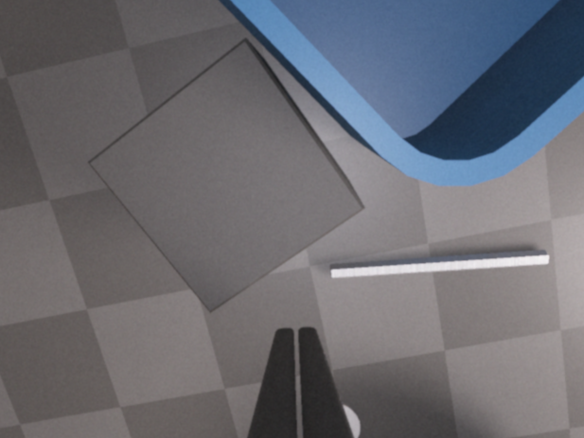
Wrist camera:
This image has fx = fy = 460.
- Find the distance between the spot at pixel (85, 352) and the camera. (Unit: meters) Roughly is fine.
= 0.18
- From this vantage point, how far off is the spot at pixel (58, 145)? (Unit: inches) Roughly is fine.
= 6
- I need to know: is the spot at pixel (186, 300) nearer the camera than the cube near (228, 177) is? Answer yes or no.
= No
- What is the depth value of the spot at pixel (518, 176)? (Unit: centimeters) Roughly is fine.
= 16
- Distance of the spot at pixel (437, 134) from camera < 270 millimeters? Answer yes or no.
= Yes
